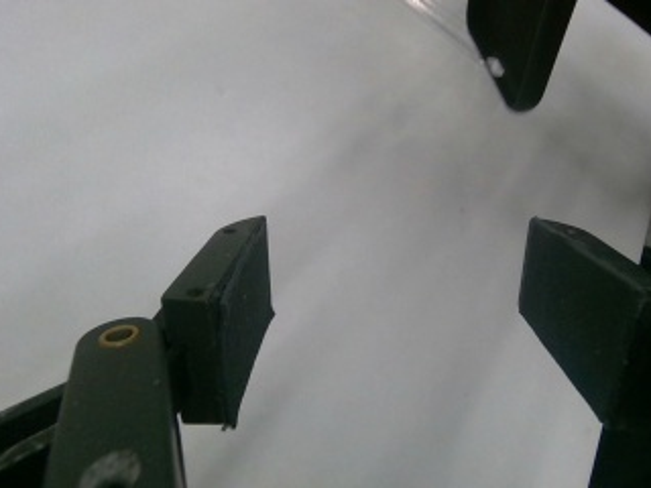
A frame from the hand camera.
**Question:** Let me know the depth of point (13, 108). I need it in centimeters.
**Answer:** 18.5 cm

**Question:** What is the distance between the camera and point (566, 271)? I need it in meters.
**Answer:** 0.089 m

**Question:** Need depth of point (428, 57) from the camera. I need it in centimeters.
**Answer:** 28.9 cm

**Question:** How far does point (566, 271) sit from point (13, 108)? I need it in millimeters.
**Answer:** 210 mm

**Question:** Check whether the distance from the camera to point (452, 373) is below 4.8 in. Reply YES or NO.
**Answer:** NO

